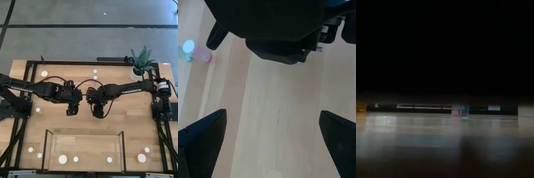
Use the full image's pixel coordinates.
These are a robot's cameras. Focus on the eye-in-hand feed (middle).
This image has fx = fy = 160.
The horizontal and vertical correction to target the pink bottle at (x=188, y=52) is 0.14 m to the left and 0.02 m up.
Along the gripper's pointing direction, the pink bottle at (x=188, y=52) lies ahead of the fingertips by 0.21 m.
